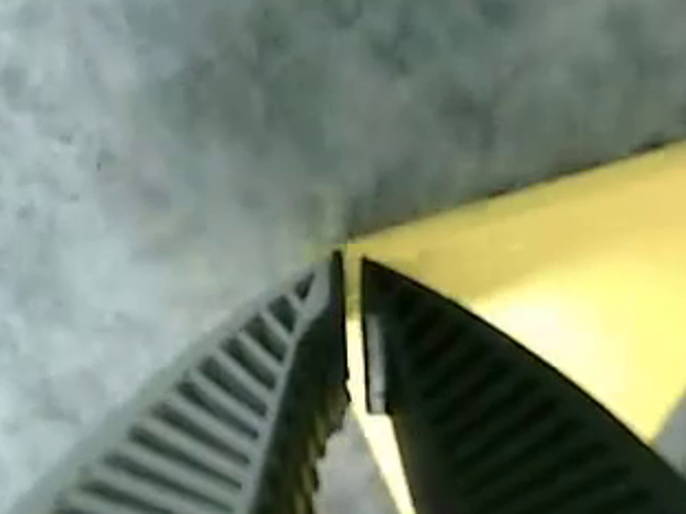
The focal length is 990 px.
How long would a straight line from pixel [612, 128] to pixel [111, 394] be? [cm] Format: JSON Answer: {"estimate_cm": 7.1}
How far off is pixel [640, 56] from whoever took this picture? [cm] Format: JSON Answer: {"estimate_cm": 10.5}
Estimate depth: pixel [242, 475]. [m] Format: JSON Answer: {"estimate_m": 0.094}
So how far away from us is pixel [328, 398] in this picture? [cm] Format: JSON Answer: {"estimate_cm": 11.5}
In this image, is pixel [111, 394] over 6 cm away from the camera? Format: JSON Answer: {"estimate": true}
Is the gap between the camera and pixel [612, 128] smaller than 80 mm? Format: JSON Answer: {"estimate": false}
